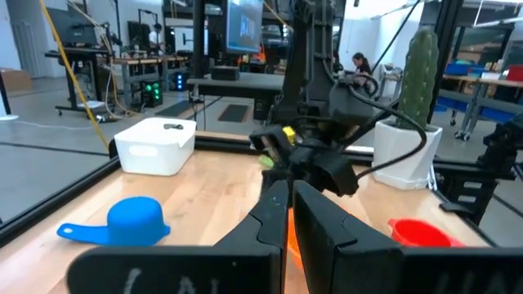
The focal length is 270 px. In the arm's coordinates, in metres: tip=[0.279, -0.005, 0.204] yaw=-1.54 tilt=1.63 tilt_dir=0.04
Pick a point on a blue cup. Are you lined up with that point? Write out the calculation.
Blue cup: at (136, 228)
Where the gripper would land, going straight down: below the image
Offset right in the image ≈ -0.172 m
Offset up in the image ≈ 0.211 m
Image right, in the arm's axes = (cos(yaw), sin(yaw)) = (cos(-1.54), sin(-1.54)) = (0.031, -1.000)
Image up, in the arm's axes = (-sin(yaw), cos(yaw)) = (1.000, 0.031)
Move = offset right * image right + offset up * image up = -0.172 * (0.031, -1.000) + 0.211 * (1.000, 0.031) = (0.206, 0.179) m
Goal = tip + move = (0.279, -0.005) + (0.206, 0.179) = (0.485, 0.174) m
Length of the move = sqrt(0.206^2 + 0.179^2) = 0.273 m
Lined up (within 0.02 m)? 0.273 >= 0.02, so no
